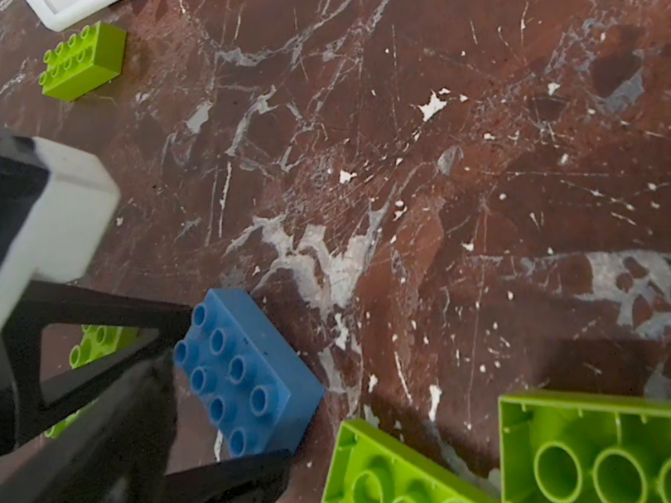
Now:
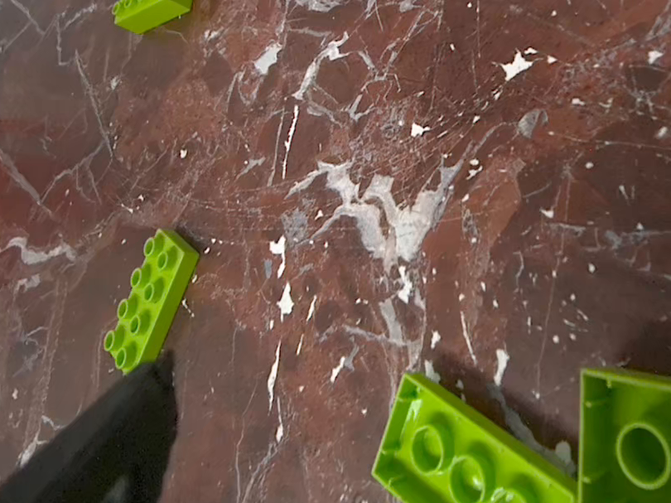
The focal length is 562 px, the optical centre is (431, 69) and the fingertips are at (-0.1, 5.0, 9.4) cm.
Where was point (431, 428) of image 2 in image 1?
[370, 473]
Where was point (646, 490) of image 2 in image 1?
out of view
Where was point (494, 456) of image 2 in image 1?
[431, 492]
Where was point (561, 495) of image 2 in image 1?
out of view
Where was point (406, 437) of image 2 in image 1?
[348, 485]
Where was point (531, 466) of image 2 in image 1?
[463, 498]
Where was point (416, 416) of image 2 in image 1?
[356, 462]
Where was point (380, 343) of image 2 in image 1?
[321, 393]
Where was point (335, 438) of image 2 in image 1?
[283, 496]
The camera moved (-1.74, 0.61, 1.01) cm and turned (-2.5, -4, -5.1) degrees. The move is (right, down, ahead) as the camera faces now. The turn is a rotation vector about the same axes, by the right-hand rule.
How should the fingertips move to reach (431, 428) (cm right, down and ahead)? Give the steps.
Same point in image 1: (370, 473)
Lens distortion: small
Corrected for the turn = (370, 473) rotated by (2.5, 4, 5.1) degrees = (377, 429)
Parallax in x = 377 - 431 = -54 px
Pixels from centre = 377 - 431 = -54 px
Depth = (focal length · move right - pixels from centre · move ahead) / parallax = (562 · (-1.74) - (-54) · 1.01) / (-54) = (-977.88 - (-54.54)) / (-54) = -923.34 / (-54) = 17.1 cm
Right of the camera ≈ 0.0 cm
Down from the camera ≈ 10.2 cm
Offset = (right, down, depth) - fingertips = (0.0, 10.2, 17.1) - (-0.1, 5.0, 9.4) = (0.1, 5.2, 7.7) cm
Would closing now pinch that exact spot? no
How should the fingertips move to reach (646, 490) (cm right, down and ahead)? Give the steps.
Same point in image 1: out of view, so can't triangulate
Depth by eye ≈ 14.0 cm
Right of the camera ≈ 5.4 cm
Down from the camera ≈ 9.8 cm
Offset = (right, down, depth) - fingertips = (5.4, 9.8, 14.0) - (-0.1, 5.0, 9.4) = (5.5, 4.8, 4.6) cm
Would closing now pinch that exact spot? no
